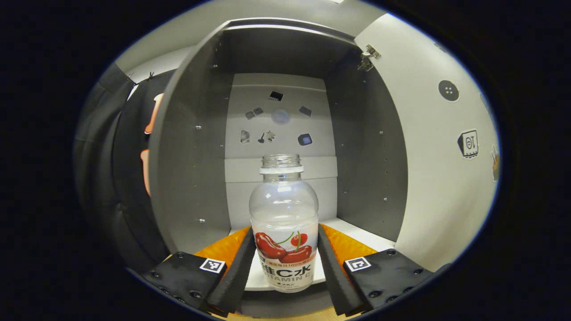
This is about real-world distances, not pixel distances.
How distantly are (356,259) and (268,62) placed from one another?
23.60 inches

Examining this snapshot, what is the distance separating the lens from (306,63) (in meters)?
0.40

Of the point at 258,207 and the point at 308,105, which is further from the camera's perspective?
the point at 308,105

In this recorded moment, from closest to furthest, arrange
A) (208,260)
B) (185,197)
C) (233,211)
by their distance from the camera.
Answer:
(208,260) < (185,197) < (233,211)

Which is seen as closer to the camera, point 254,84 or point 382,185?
point 382,185

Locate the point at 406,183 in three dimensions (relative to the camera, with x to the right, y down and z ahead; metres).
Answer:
(0.234, 0.047, 0.197)

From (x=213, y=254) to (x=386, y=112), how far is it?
38.4 cm

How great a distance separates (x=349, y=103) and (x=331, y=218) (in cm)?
45.0

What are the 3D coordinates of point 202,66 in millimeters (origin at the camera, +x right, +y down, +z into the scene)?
(-146, -194, 168)

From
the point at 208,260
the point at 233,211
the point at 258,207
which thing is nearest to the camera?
the point at 208,260

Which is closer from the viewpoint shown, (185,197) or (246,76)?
(185,197)

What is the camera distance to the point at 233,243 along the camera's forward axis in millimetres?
102

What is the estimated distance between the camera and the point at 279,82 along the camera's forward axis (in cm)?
49.3

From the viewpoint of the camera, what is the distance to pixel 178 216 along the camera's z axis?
0.422 feet

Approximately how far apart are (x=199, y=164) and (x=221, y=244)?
0.18 metres

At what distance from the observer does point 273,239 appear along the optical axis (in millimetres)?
103

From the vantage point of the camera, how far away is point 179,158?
0.15m

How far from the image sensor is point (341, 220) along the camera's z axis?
16.78 inches

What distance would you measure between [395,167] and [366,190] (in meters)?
0.12

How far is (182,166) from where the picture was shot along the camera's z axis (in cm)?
15.9

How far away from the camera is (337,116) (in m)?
0.46

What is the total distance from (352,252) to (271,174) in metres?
0.10

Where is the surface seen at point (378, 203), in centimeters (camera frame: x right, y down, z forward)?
(22.8, 11.3, 27.6)
